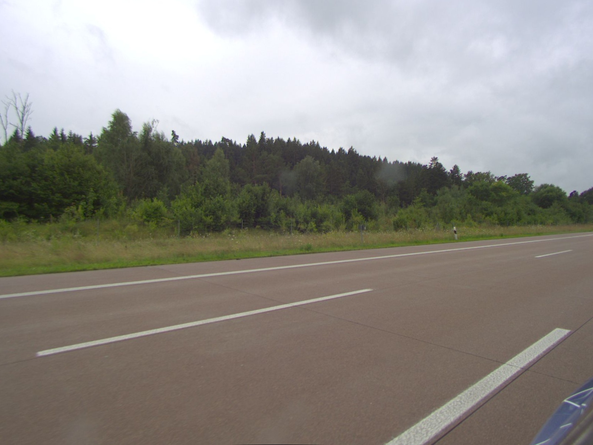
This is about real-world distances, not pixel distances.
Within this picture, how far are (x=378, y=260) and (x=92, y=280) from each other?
9.31m

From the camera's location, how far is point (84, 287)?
762 centimetres

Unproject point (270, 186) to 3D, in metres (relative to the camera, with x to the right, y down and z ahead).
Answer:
(-2.82, -3.64, 38.58)

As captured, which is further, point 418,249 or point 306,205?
point 306,205

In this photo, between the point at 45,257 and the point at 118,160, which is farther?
the point at 118,160

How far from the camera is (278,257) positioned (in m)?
14.2

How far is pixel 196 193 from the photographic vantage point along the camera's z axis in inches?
1353

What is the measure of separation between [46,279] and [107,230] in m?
21.6

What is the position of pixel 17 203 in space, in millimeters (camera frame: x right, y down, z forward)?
(-22240, -1419, 28379)

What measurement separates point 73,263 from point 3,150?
2499 cm

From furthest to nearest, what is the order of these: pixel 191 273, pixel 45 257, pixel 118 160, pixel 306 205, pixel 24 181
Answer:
pixel 118 160
pixel 306 205
pixel 24 181
pixel 45 257
pixel 191 273

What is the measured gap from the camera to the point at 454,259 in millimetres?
14251

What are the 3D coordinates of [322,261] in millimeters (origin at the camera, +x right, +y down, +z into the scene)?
(918, 1300, 12941)

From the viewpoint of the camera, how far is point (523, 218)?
261 feet

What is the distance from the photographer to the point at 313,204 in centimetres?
4896

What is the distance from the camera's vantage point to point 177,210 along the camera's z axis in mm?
30490

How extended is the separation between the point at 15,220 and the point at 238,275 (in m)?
26.9

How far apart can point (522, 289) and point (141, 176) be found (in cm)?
4566

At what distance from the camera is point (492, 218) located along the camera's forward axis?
232 ft

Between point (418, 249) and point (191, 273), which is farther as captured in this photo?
point (418, 249)

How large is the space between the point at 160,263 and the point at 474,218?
76.3 m

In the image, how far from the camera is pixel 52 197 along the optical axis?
30.1 meters

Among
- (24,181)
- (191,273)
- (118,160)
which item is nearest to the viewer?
(191,273)
